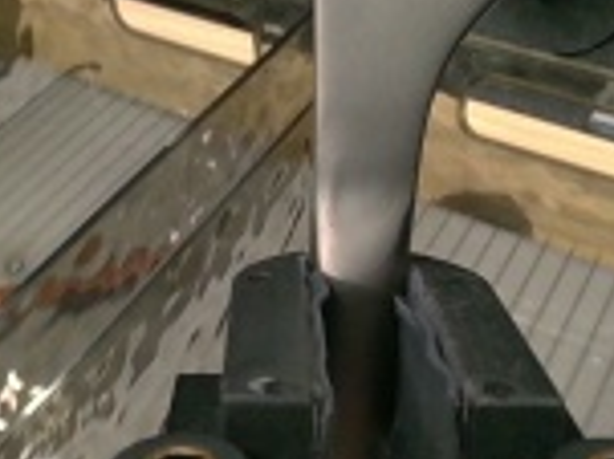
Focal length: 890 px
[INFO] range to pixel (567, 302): 33.9 cm.
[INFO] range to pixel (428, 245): 36.2 cm.
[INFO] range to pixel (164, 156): 29.6 cm.
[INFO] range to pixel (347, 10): 8.8 cm.
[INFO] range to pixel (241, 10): 38.3 cm.
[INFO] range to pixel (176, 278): 27.0 cm.
